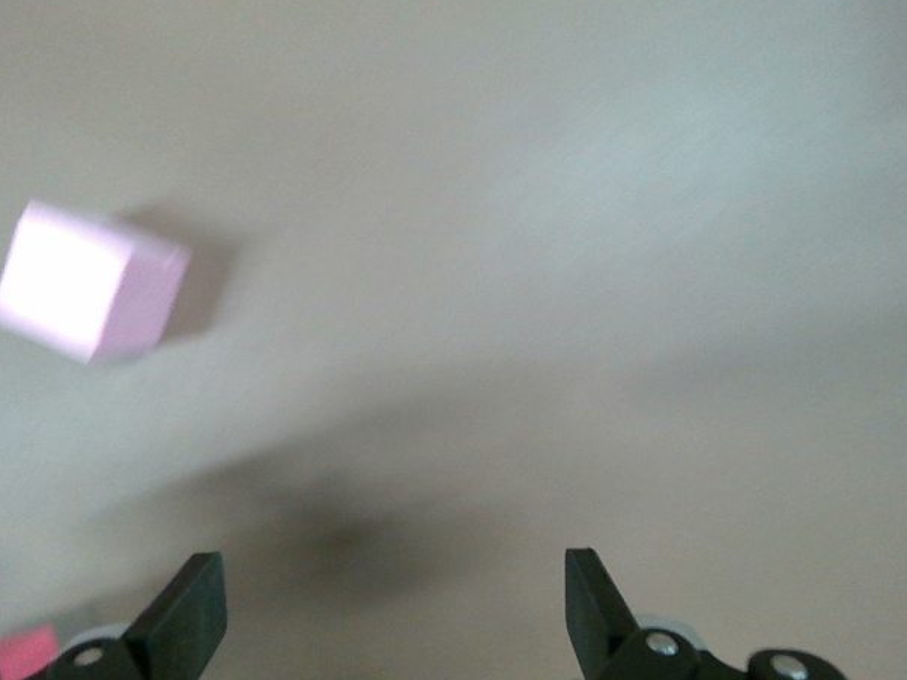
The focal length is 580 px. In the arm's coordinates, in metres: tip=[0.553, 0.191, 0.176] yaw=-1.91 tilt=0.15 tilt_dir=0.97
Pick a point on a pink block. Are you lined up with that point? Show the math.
Pink block: at (89, 286)
Where the gripper would land: (459, 423)
Error right in the image ≈ -0.184 m
Error up in the image ≈ 0.083 m
Image right, in the arm's axes = (cos(yaw), sin(yaw)) = (cos(-1.91), sin(-1.91)) = (-0.333, -0.943)
Image up, in the arm's axes = (-sin(yaw), cos(yaw)) = (0.943, -0.333)
Move = error right * image right + error up * image up = -0.184 * (-0.333, -0.943) + 0.083 * (0.943, -0.333) = (0.140, 0.146) m
New position = tip + move = (0.553, 0.191) + (0.140, 0.146) = (0.693, 0.337) m
Distance to move = sqrt(0.140^2 + 0.146^2) = 0.202 m
Lined up (within 0.02 m)? 0.202 >= 0.02, so no
